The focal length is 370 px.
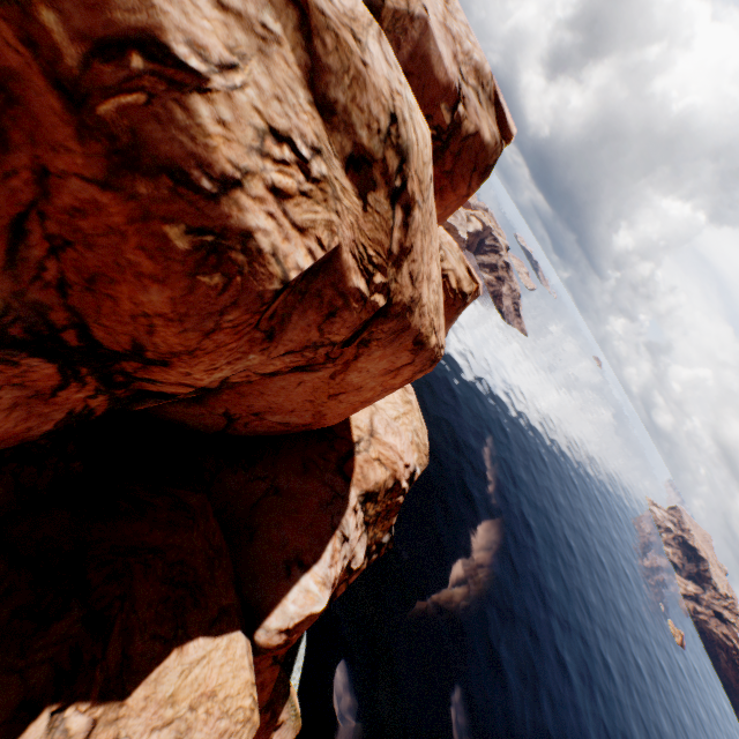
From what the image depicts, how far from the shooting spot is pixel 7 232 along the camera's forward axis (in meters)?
4.81

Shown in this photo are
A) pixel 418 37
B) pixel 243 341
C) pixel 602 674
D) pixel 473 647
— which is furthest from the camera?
pixel 602 674

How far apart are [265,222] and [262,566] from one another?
14.0 m

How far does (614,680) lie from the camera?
217 ft

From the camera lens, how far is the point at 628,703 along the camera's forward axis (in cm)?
6631

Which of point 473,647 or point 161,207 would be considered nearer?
point 161,207

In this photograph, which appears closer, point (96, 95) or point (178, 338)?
point (96, 95)

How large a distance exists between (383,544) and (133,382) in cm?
1719

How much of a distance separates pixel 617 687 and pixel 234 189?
9618 cm

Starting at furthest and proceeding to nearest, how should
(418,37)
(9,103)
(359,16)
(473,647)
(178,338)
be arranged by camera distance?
1. (473,647)
2. (418,37)
3. (359,16)
4. (178,338)
5. (9,103)

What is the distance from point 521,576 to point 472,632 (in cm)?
1854

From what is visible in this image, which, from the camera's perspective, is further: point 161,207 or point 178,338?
point 178,338

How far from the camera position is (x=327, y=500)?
57.2 feet

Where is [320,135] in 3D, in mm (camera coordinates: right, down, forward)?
(-945, -4501, 7113)

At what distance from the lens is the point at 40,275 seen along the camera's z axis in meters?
5.19

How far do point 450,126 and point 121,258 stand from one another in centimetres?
1370

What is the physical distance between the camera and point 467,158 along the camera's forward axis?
52.6ft

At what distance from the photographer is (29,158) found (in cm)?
451

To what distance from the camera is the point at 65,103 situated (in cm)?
417

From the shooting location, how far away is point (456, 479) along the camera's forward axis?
184 feet

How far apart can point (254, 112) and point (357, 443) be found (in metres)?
16.1

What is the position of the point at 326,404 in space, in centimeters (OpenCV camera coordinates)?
(-174, 142, 1488)

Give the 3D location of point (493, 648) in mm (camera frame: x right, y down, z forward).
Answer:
(15075, 33867, 44875)
